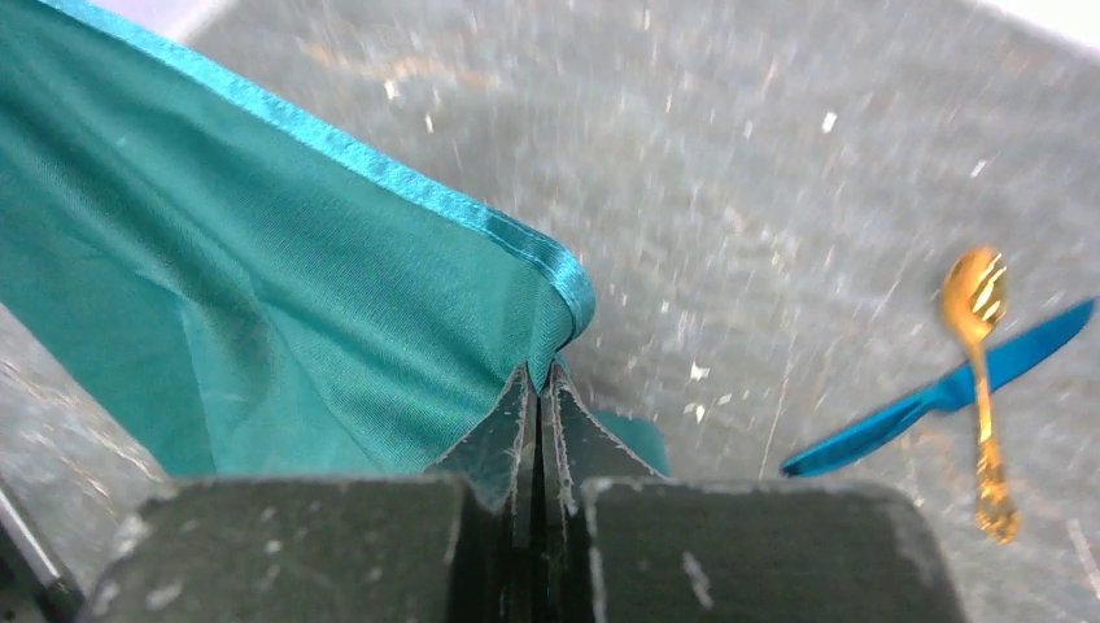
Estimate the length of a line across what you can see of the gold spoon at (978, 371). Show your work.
True size ≈ 15.9 cm
Endpoints: (972, 250), (987, 534)
Size in pixels = sqrt((987 - 972)^2 + (534 - 250)^2) = 284 px
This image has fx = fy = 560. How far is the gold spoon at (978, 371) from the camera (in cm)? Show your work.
Depth = focal length * true size / size in pixels = 560 * 15.9 / 284 = 31.4 cm
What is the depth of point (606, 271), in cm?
37.0
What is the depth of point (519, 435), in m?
0.095
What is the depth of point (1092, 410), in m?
0.315
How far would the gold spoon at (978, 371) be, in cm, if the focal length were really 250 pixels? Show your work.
Depth = focal length * true size / size in pixels = 250 * 15.9 / 284 = 14.0 cm
